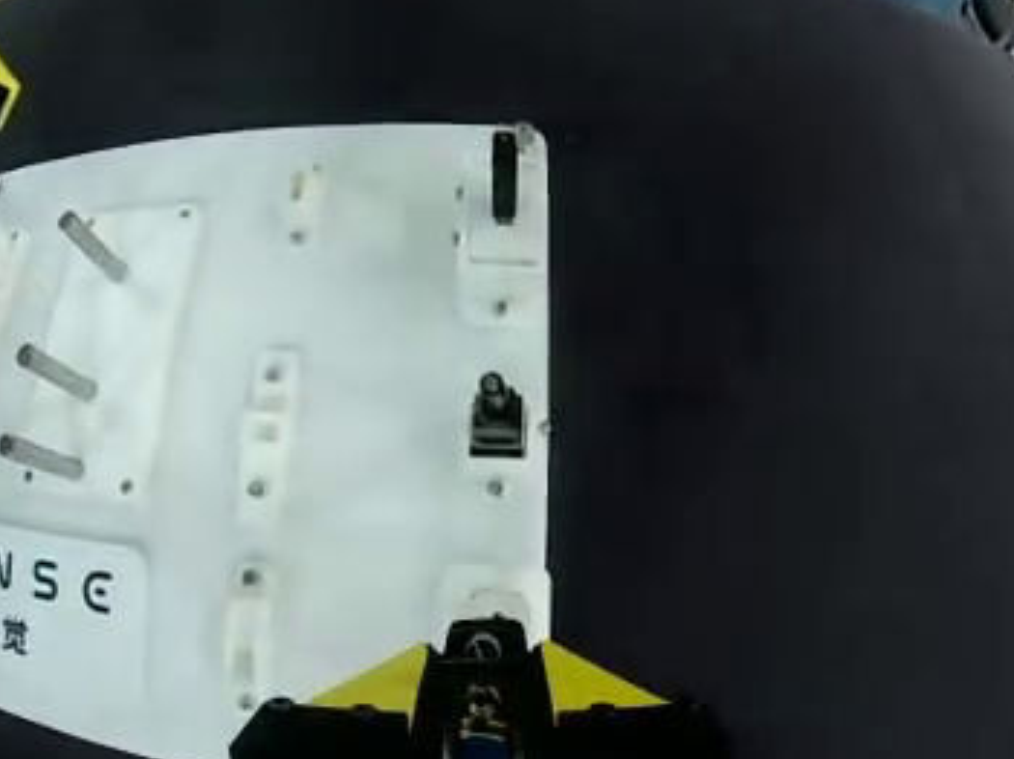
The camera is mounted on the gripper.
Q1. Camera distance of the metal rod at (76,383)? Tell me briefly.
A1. 17.8cm, roughly.

